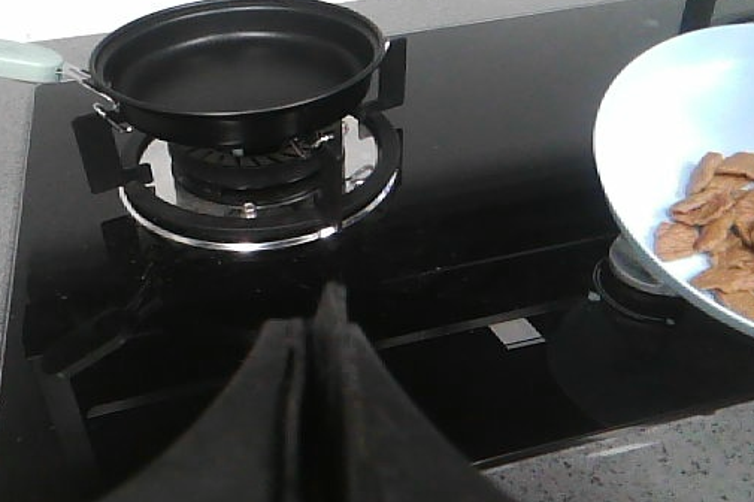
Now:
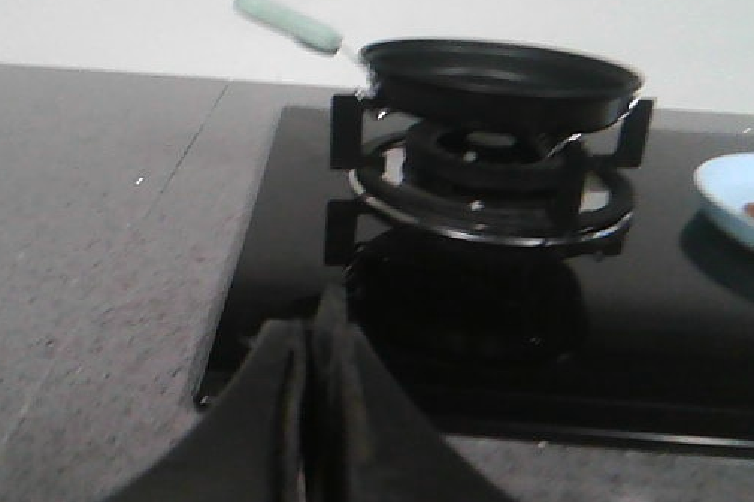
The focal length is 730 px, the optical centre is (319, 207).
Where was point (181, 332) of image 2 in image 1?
out of view
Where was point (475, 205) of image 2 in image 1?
[248, 209]
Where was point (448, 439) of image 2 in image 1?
out of view
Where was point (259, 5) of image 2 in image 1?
out of view
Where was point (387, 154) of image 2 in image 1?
[151, 150]
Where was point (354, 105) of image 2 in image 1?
[98, 123]
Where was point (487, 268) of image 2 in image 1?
[268, 286]
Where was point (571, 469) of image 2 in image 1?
out of view
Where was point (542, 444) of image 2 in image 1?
out of view
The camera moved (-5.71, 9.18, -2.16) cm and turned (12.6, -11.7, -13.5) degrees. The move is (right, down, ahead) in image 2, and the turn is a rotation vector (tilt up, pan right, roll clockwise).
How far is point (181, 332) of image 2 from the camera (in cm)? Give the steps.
Match in image 1: out of view, so can't triangulate
Depth by eye: about 31.9 cm
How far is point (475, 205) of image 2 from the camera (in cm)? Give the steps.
Match in image 1: (248, 209)
Lens distortion: small
Corrected for the turn = (248, 209) rotated by (-12.6, 11.7, 13.5) degrees = (379, 372)
Parallax in y = 372 - 205 = 167 px
Pixels from centre = 372 - 207 = 165 px
Depth = (focal length * move down - pixels from centre * move ahead) / parallax = (730 * 9.18 - 165 * (-2.16)) / 167 = (6701.4 - (-356.4)) / 167 = 7057.8 / 167 = 42.3 cm
